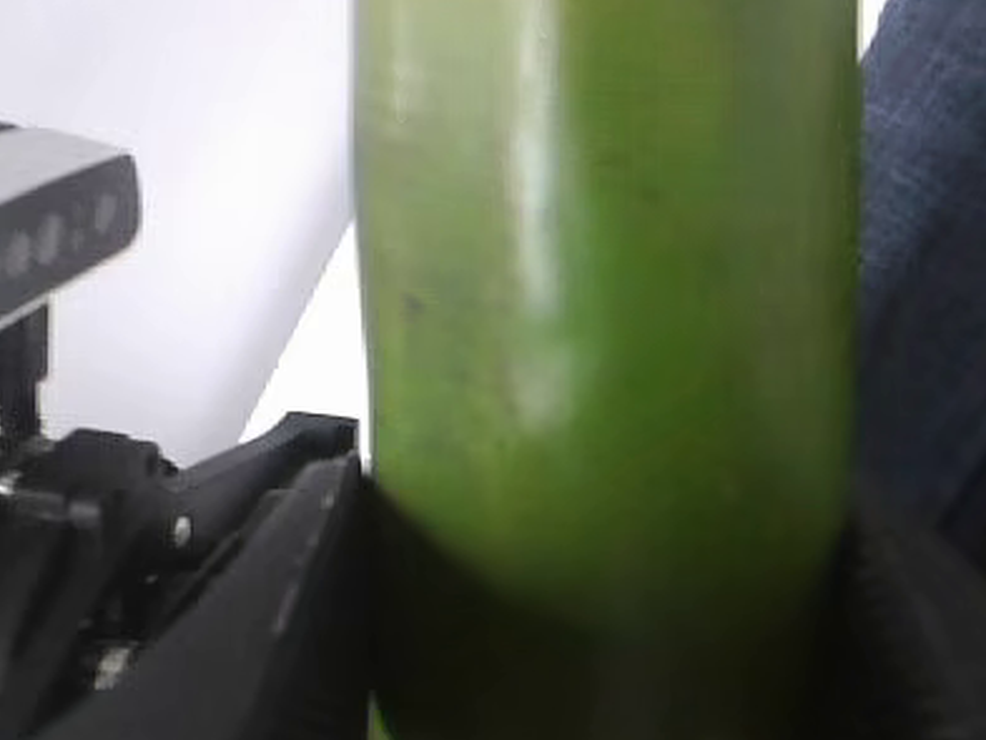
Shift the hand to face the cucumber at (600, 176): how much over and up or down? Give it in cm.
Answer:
right 0.0cm, then up 4.6cm
